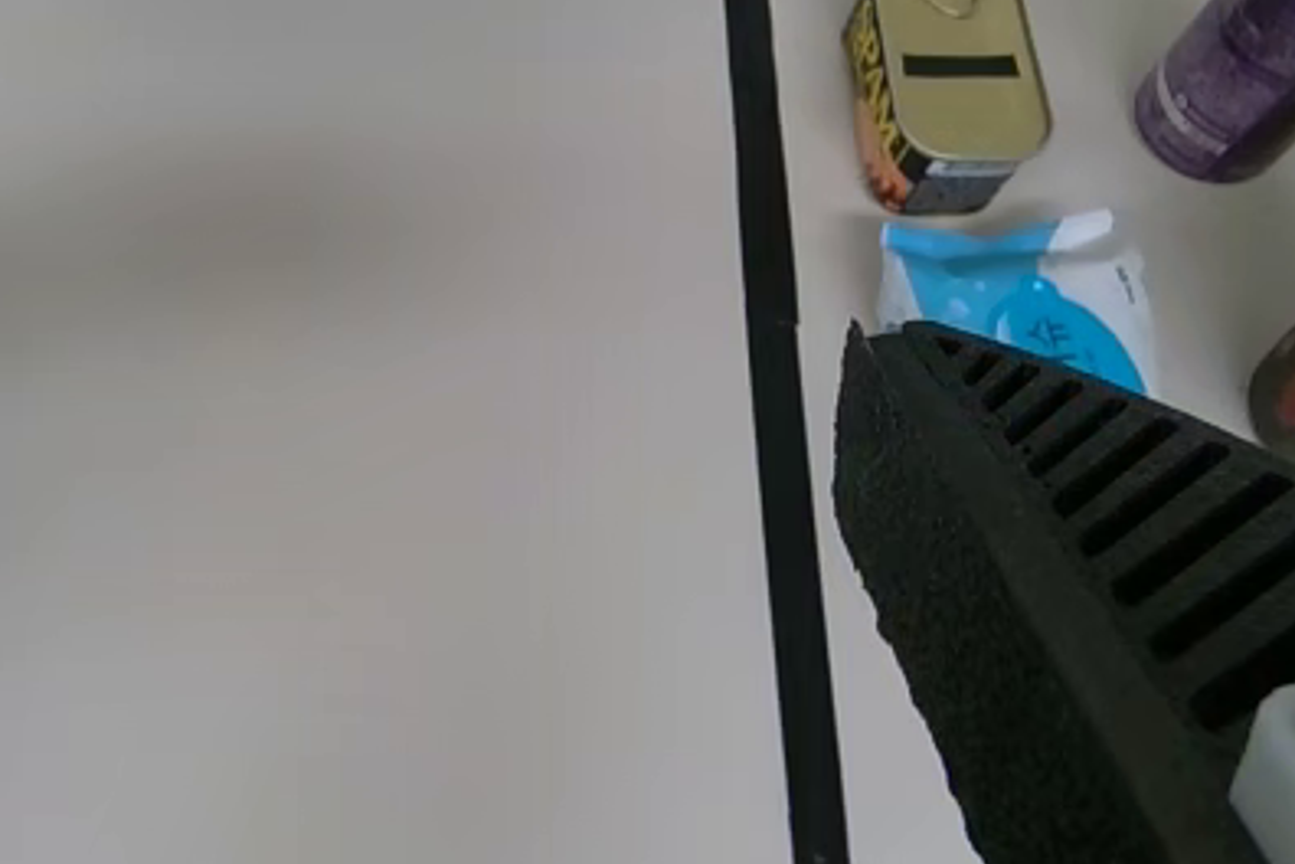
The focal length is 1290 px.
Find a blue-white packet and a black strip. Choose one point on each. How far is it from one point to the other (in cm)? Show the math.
Blue-white packet: pixel (1057, 289), depth ≈ 42.2 cm
Black strip: pixel (760, 142), depth ≈ 50.6 cm
Offset across the image ≈ 9.9 cm
Depth offset = 50.6 - 42.2 = 8.4 cm
Total distance = √(offset across the image² + depth offset²) = √(9.9² + 8.4²) = 13.0 cm
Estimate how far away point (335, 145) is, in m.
0.502
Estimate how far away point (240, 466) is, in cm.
44.7
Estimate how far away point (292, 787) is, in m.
0.404
